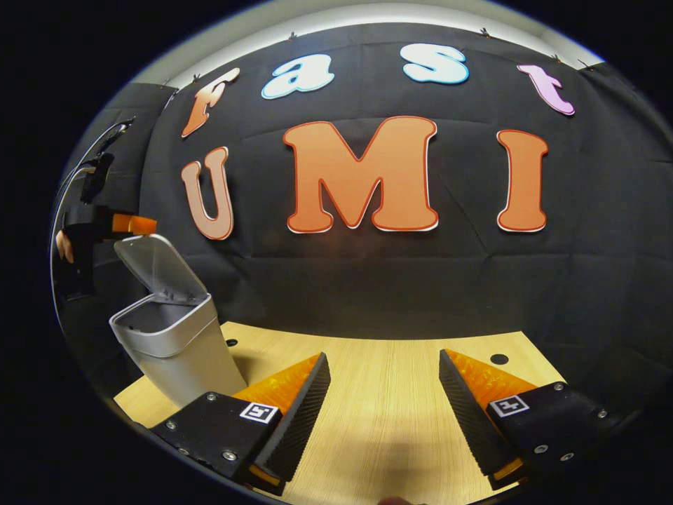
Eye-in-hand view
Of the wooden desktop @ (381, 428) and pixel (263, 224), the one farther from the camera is pixel (263, 224).
